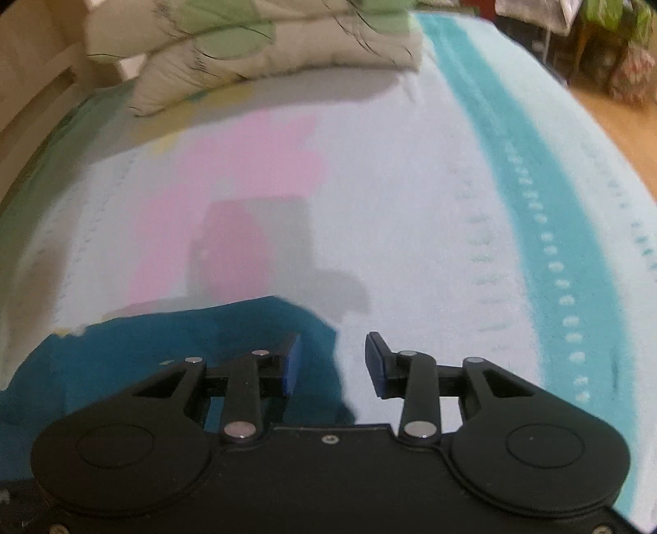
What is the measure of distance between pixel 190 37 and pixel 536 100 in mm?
551

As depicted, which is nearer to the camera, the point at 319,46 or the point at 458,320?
the point at 458,320

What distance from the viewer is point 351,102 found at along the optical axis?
356mm

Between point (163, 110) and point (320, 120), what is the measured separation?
1.164 ft

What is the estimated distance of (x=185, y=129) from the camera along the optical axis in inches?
15.72

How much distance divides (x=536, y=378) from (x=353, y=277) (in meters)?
0.156

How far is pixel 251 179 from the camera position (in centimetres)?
30.7

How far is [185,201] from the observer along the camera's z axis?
309 mm

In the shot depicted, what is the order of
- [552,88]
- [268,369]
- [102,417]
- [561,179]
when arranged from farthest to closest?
1. [552,88]
2. [561,179]
3. [268,369]
4. [102,417]

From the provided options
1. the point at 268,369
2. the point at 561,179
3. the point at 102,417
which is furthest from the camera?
the point at 561,179

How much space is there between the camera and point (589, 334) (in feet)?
0.568

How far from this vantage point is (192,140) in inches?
14.84

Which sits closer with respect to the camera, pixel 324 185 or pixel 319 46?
pixel 324 185

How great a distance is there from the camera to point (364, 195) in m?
0.271

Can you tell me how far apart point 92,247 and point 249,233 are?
0.779 feet

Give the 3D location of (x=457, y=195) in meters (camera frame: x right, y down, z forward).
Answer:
(0.116, -0.074, 0.256)

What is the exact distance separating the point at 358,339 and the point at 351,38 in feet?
1.396

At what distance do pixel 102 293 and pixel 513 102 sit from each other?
572 mm

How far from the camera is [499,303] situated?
201 millimetres

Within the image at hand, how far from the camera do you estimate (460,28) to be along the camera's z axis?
1.614 ft

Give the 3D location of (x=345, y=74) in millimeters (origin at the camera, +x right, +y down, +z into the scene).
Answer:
(24, -315, 401)

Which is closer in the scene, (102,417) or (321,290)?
(102,417)

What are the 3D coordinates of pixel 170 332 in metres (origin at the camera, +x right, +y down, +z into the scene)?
(-0.113, 0.039, 0.194)
